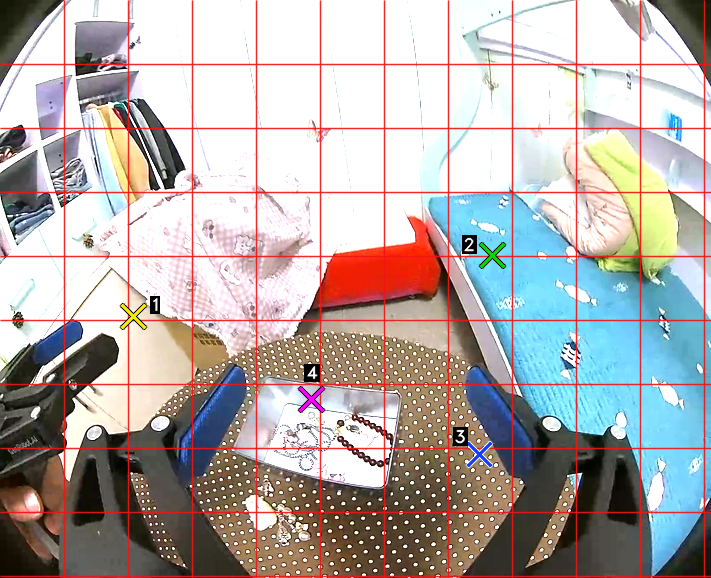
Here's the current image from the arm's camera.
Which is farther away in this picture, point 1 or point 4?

Point 1.

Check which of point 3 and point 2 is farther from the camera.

Point 2.

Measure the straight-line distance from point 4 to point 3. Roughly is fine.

19 centimetres.

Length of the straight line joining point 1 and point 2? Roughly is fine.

140 centimetres.

